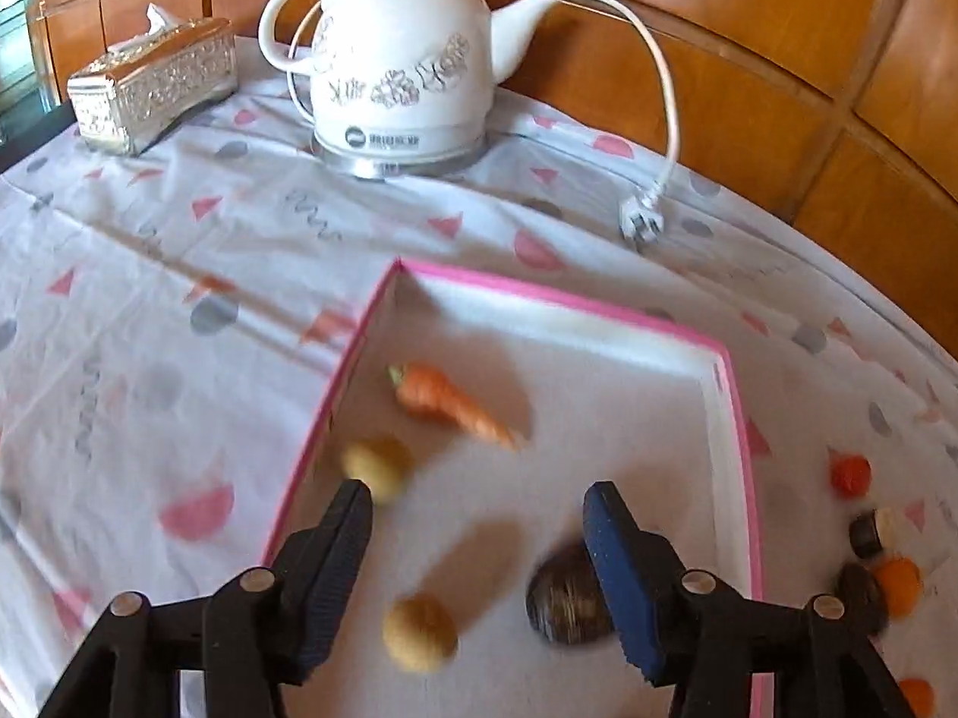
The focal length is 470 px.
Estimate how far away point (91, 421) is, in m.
0.177
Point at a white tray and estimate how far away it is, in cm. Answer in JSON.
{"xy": [716, 370], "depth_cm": 22.8}
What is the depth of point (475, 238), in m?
0.288
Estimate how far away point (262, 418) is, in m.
0.198
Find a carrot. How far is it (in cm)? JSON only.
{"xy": [454, 404], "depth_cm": 19.8}
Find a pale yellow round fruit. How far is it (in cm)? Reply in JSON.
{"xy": [378, 467], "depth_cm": 17.4}
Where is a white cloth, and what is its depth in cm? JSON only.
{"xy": [101, 310], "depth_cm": 21.9}
